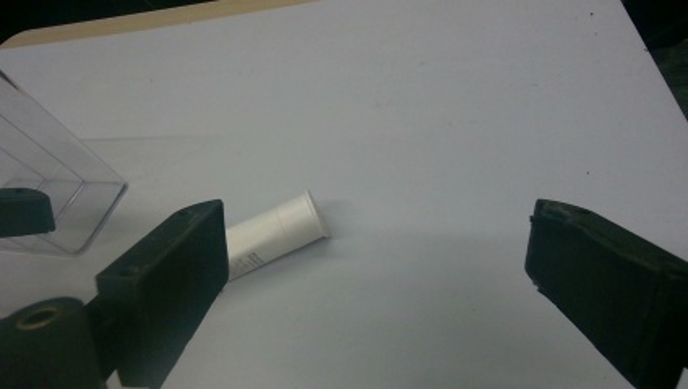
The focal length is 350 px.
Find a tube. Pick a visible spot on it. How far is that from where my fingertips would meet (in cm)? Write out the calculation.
Where the fingertips would meet: pixel (371, 214), depth ≈ 11.2 cm
Tube: pixel (278, 235), depth ≈ 17.3 cm
Ahead = object depth - fingertip depth = 17.3 - 11.2 = 6.1 cm
Right of the fingertips ≈ -4.1 cm
Down from the fingertips ≈ 1.4 cm
Straight-line distance = √(ahead² + right² + down²) = √(6.1² + (-4.1)² + 1.4²) = 7.5 cm
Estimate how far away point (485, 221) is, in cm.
17.5
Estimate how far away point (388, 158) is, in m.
0.213
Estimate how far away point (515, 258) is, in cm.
16.1
